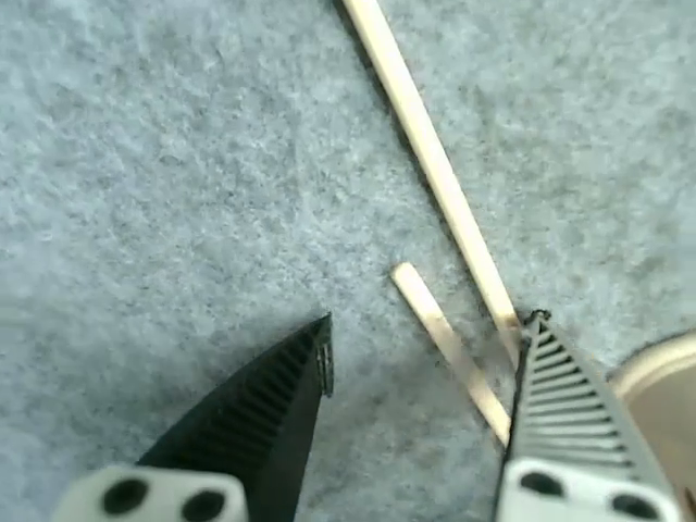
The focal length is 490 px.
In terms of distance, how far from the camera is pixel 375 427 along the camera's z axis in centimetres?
14.0

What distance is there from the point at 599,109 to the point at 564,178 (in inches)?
0.63

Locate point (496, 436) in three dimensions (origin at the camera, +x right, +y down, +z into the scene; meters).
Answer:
(0.043, 0.050, 0.140)

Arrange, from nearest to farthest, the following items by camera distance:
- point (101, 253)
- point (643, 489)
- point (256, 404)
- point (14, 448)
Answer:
point (643, 489), point (256, 404), point (101, 253), point (14, 448)

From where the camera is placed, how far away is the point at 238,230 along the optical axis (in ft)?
0.383

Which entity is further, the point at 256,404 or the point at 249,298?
the point at 249,298

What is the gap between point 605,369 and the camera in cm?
13.3

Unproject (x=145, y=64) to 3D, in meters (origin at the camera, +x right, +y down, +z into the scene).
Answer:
(-0.042, -0.041, 0.103)

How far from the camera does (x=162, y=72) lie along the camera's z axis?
103 mm

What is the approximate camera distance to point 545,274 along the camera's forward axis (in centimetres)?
12.1

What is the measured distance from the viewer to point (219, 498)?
0.242 ft

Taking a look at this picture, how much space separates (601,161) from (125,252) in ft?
0.369

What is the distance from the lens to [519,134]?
10.8 cm

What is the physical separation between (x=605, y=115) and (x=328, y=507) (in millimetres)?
131

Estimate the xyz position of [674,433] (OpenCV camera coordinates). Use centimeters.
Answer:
(7.5, 4.0, 11.3)

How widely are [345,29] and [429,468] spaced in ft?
0.392

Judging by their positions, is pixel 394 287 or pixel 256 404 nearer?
pixel 256 404

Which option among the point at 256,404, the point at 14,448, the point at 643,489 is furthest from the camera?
the point at 14,448

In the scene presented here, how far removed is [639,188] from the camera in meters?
0.113

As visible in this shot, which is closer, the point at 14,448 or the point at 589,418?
the point at 589,418

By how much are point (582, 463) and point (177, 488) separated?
0.205 feet

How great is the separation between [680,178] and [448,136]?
55 mm

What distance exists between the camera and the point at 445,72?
103 mm
